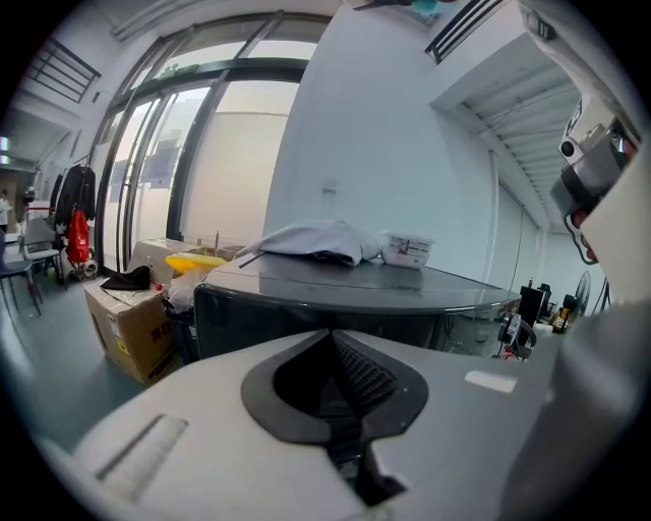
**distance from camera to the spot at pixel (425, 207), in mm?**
1071 millimeters.

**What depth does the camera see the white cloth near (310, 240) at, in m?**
0.286 meters.

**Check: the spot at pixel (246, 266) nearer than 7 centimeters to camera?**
No.

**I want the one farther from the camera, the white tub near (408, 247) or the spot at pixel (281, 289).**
The white tub near (408, 247).

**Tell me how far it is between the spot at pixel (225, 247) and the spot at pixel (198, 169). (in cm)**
76.1 centimeters.

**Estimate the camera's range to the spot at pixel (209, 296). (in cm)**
9.5 centimeters.

